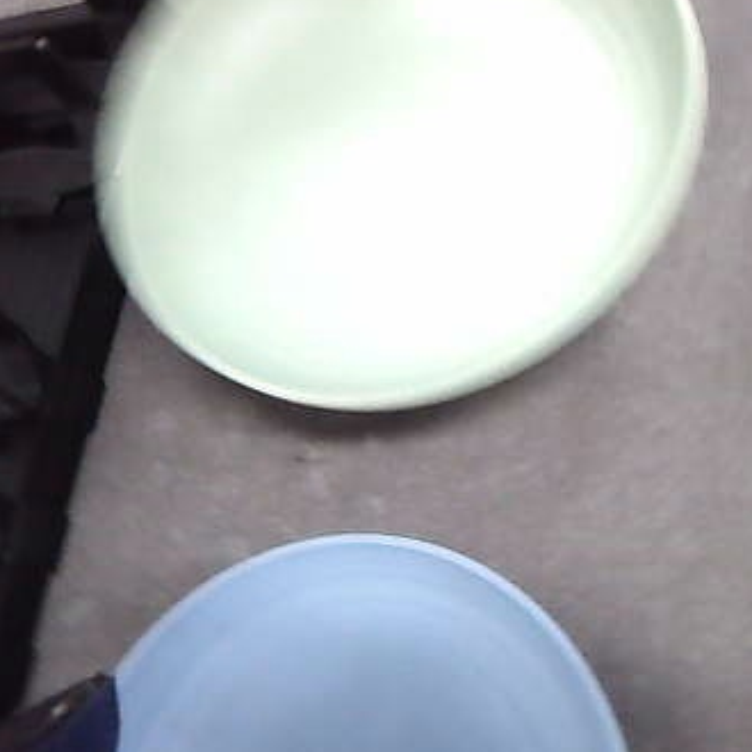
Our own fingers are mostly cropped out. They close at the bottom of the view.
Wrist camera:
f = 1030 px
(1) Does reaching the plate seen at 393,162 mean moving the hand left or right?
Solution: left
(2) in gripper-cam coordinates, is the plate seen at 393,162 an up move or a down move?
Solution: up
